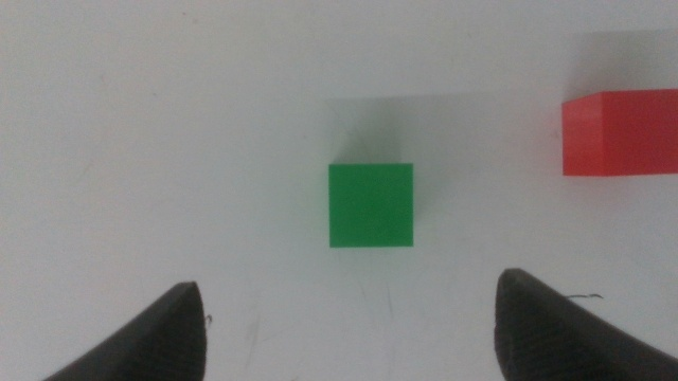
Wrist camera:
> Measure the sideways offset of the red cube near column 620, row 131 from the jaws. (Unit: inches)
5.8 inches to the right
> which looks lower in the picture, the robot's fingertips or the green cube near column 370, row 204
the robot's fingertips
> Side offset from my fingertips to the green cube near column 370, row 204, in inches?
0.5 inches to the right
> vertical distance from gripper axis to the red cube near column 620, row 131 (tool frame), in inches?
0.3 inches up
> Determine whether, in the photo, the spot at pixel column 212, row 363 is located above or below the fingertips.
below
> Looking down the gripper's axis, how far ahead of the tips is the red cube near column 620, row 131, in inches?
~6.0 inches
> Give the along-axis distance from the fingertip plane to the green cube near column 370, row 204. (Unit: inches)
~5.8 inches
